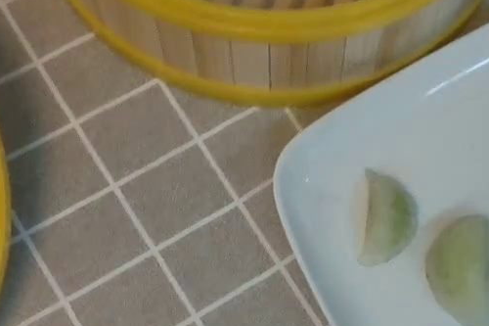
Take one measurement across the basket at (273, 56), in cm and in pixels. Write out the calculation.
Real span ~ 20.2 cm
Opposite edges: (75, 10), (473, 10)
Span in pixels = 473 - 75 = 398 px
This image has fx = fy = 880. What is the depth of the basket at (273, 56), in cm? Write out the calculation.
Distance = focal length * real span / span in pixels = 880 * 20.2 / 398 = 44.7 cm
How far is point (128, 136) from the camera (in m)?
0.444
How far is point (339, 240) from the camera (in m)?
0.429
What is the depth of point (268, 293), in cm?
42.5
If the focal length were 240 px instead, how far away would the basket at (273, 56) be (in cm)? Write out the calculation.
Distance = focal length * real span / span in pixels = 240 * 20.2 / 398 = 12.2 cm
